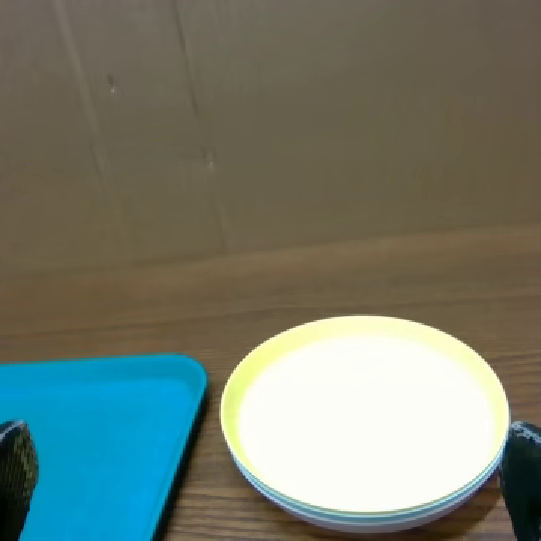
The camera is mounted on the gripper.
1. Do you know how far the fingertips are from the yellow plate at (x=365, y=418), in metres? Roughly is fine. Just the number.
0.25
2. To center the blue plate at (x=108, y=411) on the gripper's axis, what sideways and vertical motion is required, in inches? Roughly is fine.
left by 5, then down by 8
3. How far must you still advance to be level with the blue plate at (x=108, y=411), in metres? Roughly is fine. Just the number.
0.24
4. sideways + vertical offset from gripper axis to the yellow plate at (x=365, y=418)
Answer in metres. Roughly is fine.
right by 0.07, then down by 0.16
